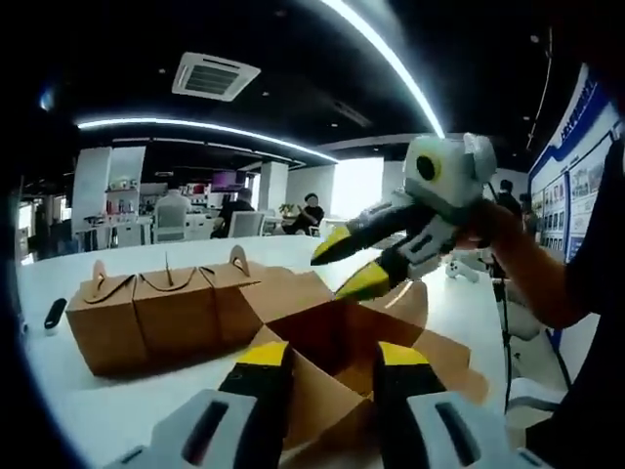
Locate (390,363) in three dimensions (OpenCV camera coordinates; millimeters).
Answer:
(30, 54, 86)

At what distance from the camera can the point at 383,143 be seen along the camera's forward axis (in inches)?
143.77

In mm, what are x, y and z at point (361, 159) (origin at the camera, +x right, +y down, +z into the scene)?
(817, -2251, 4619)

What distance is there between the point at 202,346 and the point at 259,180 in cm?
595.0

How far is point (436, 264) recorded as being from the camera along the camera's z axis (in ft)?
0.53

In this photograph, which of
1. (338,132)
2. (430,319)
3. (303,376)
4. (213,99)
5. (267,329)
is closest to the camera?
(303,376)

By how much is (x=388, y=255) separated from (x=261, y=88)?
10.036 feet

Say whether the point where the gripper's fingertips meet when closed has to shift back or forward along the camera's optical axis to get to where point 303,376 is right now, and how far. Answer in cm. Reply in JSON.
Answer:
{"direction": "back", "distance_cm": 2.4}

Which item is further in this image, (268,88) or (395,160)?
(395,160)

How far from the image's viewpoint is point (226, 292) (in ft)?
0.68

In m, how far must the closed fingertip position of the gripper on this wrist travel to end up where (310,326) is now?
0.06

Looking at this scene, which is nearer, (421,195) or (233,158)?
(421,195)

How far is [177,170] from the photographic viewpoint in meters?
4.15

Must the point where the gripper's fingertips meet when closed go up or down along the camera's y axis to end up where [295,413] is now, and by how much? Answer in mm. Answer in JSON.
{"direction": "down", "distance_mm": 35}

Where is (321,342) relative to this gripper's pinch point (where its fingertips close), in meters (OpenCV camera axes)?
(-0.004, 0.040, 0.069)

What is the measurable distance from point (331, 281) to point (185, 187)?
584.6 cm

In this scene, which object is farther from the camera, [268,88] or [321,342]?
[268,88]

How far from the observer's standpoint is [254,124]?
3178 millimetres

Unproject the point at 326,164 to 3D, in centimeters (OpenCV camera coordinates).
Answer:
(-4.3, -230.7, 509.0)

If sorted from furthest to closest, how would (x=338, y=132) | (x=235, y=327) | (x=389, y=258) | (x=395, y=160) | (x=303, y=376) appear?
(x=395, y=160)
(x=338, y=132)
(x=235, y=327)
(x=389, y=258)
(x=303, y=376)

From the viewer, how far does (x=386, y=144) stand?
3767 millimetres

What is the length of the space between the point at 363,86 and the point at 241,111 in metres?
2.00

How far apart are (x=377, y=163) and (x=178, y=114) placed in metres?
4.30

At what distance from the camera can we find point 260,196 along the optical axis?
5428mm

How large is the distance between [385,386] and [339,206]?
508.5 cm

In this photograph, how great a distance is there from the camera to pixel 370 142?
378.6 centimetres

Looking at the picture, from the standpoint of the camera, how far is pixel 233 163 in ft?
16.58
